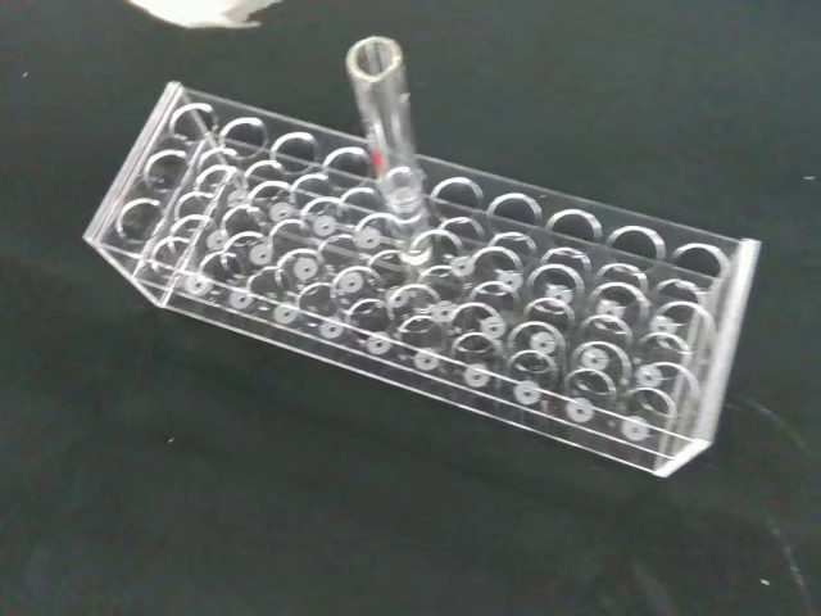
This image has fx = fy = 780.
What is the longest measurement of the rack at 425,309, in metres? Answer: 0.249 metres
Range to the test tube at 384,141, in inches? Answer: 10.6 inches
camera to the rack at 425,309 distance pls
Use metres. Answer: 0.367 metres
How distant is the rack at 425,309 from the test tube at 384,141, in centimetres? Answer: 11.4 centimetres
